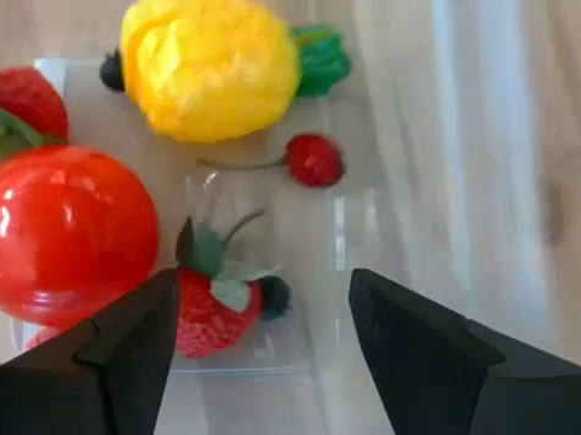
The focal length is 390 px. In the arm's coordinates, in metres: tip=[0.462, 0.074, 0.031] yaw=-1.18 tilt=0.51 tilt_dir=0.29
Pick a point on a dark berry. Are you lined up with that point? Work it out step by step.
Dark berry: pixel (271, 296)
Spot straight below the gripper: (262, 288)
Error right in the picture: about 0.004 m
Error up in the picture: about -0.003 m
Picture right, in the arm's axes = (cos(yaw), sin(yaw)) = (cos(-1.18), sin(-1.18)) = (0.381, -0.925)
Picture up, in the arm's axes = (-sin(yaw), cos(yaw)) = (0.925, 0.381)
Move = error right * picture right + error up * picture up = 0.004 * (0.381, -0.925) + (-0.003) * (0.925, 0.381) = (-0.001, -0.005) m
Goal = tip + move = (0.462, 0.074) + (-0.001, -0.005) = (0.461, 0.069) m
Distance to move = sqrt((-0.001)^2 + (-0.005)^2) = 0.005 m
Lined up (within 0.02 m)? 0.005 < 0.02, so yes
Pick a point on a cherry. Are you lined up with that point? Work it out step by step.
Cherry: pixel (314, 160)
Spot straight below the gripper: (262, 288)
Error right in the picture: about 0.021 m
Error up in the picture: about 0.048 m
Picture right, in the arm's axes = (cos(yaw), sin(yaw)) = (cos(-1.18), sin(-1.18)) = (0.381, -0.925)
Picture up, in the arm's axes = (-sin(yaw), cos(yaw)) = (0.925, 0.381)
Move = error right * picture right + error up * picture up = 0.021 * (0.381, -0.925) + 0.048 * (0.925, 0.381) = (0.052, -0.001) m
Goal = tip + move = (0.462, 0.074) + (0.052, -0.001) = (0.514, 0.073) m
Distance to move = sqrt(0.052^2 + (-0.001)^2) = 0.052 m
Lined up (within 0.02 m)? 0.052 >= 0.02, so no
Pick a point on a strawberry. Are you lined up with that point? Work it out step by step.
Strawberry: pixel (211, 307)
Spot straight below the gripper: (262, 288)
Error right in the picture: about -0.018 m
Error up in the picture: about -0.006 m
Picture right, in the arm's axes = (cos(yaw), sin(yaw)) = (cos(-1.18), sin(-1.18)) = (0.381, -0.925)
Picture up, in the arm's axes = (-sin(yaw), cos(yaw)) = (0.925, 0.381)
Move = error right * picture right + error up * picture up = -0.018 * (0.381, -0.925) + (-0.006) * (0.925, 0.381) = (-0.012, 0.014) m
Goal = tip + move = (0.462, 0.074) + (-0.012, 0.014) = (0.450, 0.088) m
Distance to move = sqrt((-0.012)^2 + 0.014^2) = 0.018 m
Lined up (within 0.02 m)? 0.018 < 0.02, so yes
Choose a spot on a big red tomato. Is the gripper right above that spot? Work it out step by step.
Big red tomato: pixel (55, 230)
Spot straight below the gripper: (262, 288)
Error right in the picture: about -0.058 m
Error up in the picture: about 0.016 m
Picture right, in the arm's axes = (cos(yaw), sin(yaw)) = (cos(-1.18), sin(-1.18)) = (0.381, -0.925)
Picture up, in the arm's axes = (-sin(yaw), cos(yaw)) = (0.925, 0.381)
Move = error right * picture right + error up * picture up = -0.058 * (0.381, -0.925) + 0.016 * (0.925, 0.381) = (-0.007, 0.060) m
Goal = tip + move = (0.462, 0.074) + (-0.007, 0.060) = (0.455, 0.134) m
Distance to move = sqrt((-0.007)^2 + 0.060^2) = 0.060 m
Lined up (within 0.02 m)? 0.060 >= 0.02, so no
